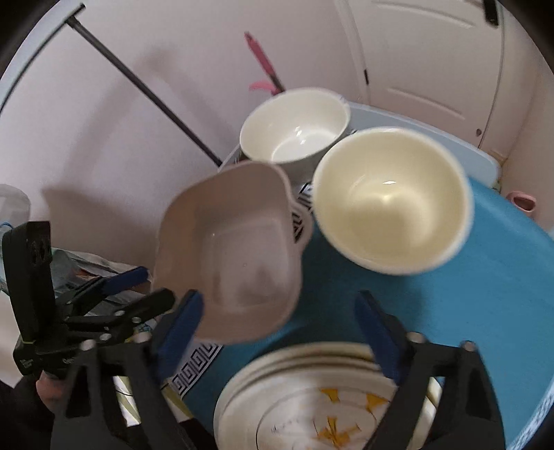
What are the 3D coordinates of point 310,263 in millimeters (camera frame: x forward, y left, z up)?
(174, -28, -23)

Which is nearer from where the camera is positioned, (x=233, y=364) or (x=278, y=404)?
(x=278, y=404)

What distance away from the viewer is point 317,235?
0.179 metres

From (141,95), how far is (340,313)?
59.9 cm

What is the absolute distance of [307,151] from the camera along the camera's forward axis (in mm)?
206

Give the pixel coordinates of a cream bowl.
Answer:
(391,200)

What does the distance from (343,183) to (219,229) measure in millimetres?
138

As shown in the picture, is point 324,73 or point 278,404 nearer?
point 278,404

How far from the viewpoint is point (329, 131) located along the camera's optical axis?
20.4 cm

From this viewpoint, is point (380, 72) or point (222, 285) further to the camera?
point (380, 72)

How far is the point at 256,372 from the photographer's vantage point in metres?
0.126

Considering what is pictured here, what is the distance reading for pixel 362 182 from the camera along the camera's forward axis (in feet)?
0.554

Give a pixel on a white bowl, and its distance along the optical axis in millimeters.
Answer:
(294, 128), 222 millimeters

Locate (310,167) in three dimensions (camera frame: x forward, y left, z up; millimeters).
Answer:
(177, -30, 59)

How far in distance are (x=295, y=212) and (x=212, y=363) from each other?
170 mm

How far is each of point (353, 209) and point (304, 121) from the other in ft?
0.415

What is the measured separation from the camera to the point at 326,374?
10.9 cm

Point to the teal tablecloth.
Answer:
(484, 277)

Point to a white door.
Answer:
(432, 52)

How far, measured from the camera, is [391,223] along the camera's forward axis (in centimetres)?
14.9

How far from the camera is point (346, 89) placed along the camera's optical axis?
2.893 feet
